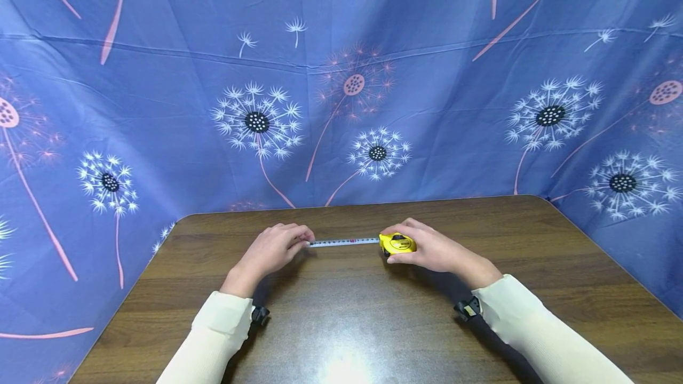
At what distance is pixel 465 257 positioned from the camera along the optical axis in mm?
393

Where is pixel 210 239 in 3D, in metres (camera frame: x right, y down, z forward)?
(-0.312, 0.130, 0.623)

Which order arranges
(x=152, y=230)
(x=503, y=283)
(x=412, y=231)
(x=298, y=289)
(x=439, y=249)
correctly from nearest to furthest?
(x=503, y=283), (x=439, y=249), (x=412, y=231), (x=298, y=289), (x=152, y=230)

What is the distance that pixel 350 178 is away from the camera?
634 millimetres

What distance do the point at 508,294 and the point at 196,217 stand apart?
0.727 metres

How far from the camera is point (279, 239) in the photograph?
0.447 meters

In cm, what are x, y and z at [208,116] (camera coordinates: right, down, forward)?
(-24.9, -16.6, 48.7)

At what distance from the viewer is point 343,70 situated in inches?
16.91

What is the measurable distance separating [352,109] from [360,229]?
1.030 ft

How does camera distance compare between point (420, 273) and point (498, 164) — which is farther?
point (498, 164)

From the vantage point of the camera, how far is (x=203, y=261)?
0.563 metres

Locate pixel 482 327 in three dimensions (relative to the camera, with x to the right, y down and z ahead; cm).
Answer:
(25.1, 25.4, 42.1)

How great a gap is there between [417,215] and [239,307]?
1.560ft

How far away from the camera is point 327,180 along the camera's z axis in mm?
637

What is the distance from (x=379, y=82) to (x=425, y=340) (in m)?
0.512

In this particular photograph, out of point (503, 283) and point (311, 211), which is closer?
point (503, 283)

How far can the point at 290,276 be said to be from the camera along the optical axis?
1.730 feet

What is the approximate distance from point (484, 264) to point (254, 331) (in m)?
0.403

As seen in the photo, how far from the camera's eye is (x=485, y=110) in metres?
0.532

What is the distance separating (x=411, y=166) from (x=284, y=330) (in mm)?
471

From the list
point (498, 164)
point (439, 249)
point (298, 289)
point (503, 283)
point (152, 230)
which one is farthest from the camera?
point (498, 164)

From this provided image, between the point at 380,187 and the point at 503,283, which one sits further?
the point at 380,187

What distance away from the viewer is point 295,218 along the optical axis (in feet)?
2.193
